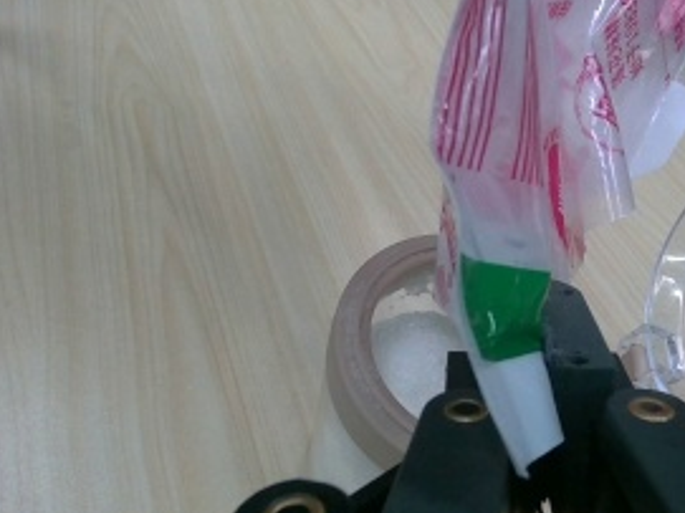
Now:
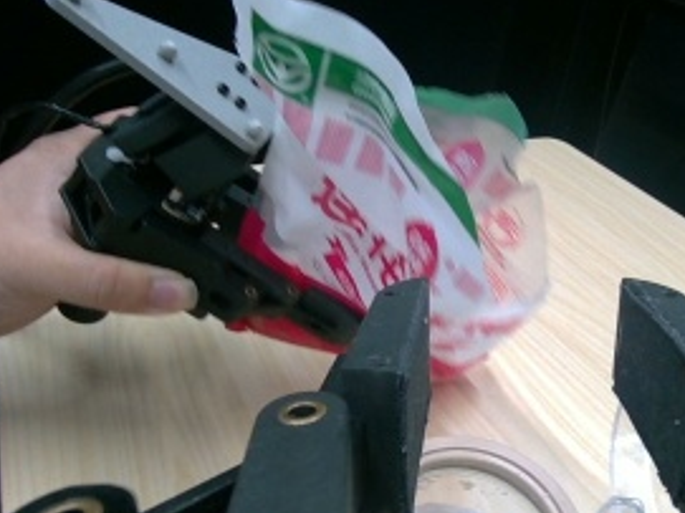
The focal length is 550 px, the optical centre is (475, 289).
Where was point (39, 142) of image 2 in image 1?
out of view
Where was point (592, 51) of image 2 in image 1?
out of view
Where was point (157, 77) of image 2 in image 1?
out of view
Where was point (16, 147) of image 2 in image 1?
out of view
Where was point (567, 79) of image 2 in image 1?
out of view
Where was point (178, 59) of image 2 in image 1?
out of view
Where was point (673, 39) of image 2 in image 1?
out of view
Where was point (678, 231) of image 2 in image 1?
out of view
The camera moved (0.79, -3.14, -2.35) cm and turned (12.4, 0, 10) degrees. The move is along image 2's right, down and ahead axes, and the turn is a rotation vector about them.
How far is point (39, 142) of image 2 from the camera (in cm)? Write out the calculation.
Same point in image 1: out of view, so can't triangulate
Estimated depth ≈ 22.6 cm
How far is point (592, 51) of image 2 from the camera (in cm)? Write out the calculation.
Same point in image 1: out of view, so can't triangulate
Estimated depth ≈ 147.7 cm
